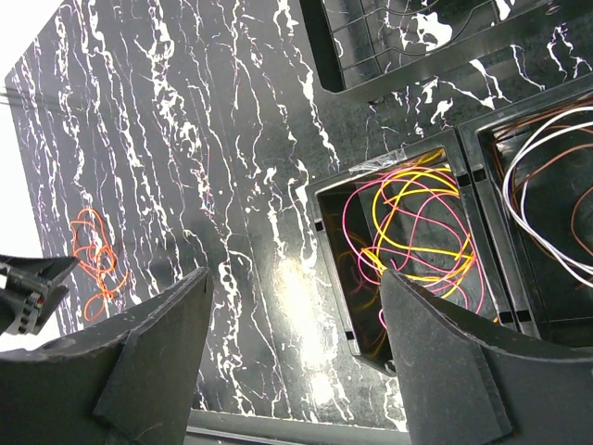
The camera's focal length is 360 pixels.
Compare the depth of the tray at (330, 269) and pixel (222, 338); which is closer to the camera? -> the tray at (330, 269)
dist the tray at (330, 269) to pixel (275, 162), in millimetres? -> approximately 163 mm
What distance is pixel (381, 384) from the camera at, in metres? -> approximately 0.360 m
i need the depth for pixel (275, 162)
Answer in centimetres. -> approximately 40.2 cm
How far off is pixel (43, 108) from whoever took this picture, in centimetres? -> approximately 69.6 cm
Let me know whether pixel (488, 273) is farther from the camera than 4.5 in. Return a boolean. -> true
